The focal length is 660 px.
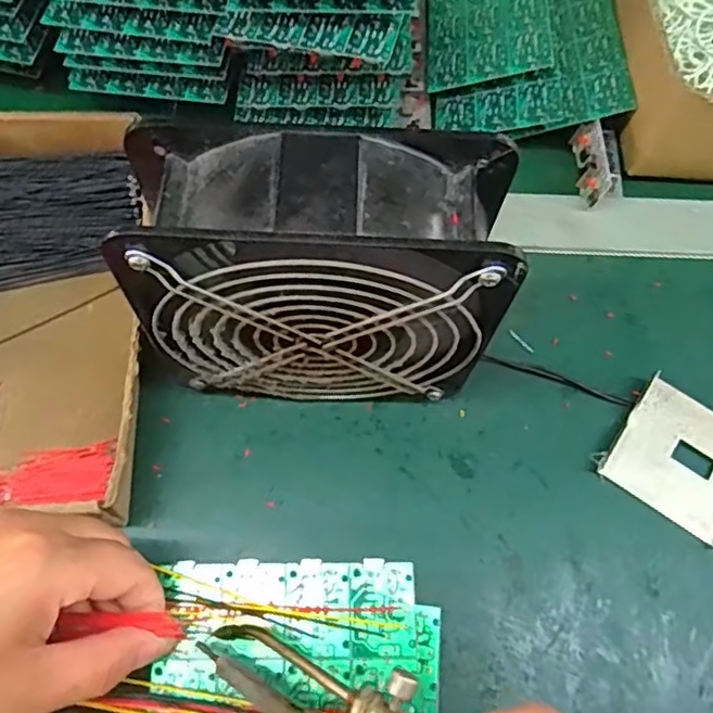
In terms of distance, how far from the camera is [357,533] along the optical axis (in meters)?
0.334

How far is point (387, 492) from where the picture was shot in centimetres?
34.1

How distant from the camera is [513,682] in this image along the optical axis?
307 mm

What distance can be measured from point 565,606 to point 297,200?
0.233 m

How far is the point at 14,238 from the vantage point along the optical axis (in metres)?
0.375

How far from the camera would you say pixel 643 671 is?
314 millimetres

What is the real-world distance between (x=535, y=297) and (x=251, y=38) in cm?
22.3

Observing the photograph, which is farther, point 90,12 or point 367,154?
point 90,12

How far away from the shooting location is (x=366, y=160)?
23.6 centimetres

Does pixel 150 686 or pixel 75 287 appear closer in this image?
pixel 150 686

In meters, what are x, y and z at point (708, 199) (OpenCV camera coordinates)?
(0.225, -0.101, 0.432)

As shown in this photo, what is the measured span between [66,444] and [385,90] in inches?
11.47

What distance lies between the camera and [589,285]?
0.397 meters

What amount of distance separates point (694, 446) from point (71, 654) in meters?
0.311

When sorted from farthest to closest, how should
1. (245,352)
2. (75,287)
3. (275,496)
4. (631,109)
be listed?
1. (631,109)
2. (75,287)
3. (275,496)
4. (245,352)

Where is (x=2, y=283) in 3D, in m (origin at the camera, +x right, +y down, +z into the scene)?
(-0.206, -0.042, 0.372)

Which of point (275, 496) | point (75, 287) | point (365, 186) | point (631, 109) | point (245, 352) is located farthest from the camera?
point (631, 109)

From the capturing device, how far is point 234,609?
26.0cm

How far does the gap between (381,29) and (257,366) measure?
0.680 ft

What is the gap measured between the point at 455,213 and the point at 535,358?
0.488 ft

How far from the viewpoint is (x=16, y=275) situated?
37.3 centimetres

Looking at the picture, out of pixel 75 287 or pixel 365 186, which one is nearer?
pixel 365 186

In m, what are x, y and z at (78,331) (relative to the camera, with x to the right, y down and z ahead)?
(-0.156, -0.014, 0.361)
